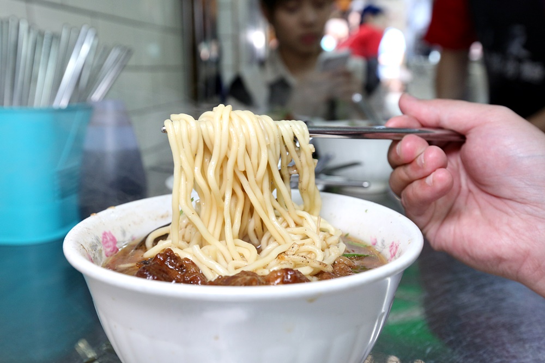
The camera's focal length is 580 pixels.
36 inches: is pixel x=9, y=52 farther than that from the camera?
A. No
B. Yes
A. No

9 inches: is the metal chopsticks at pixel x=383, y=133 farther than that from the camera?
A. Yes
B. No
A. Yes

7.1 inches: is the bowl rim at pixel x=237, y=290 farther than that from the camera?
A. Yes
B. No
A. Yes

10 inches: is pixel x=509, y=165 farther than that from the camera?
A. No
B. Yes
B. Yes

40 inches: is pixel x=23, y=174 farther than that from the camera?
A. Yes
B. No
B. No

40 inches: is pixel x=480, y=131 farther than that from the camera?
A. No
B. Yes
A. No

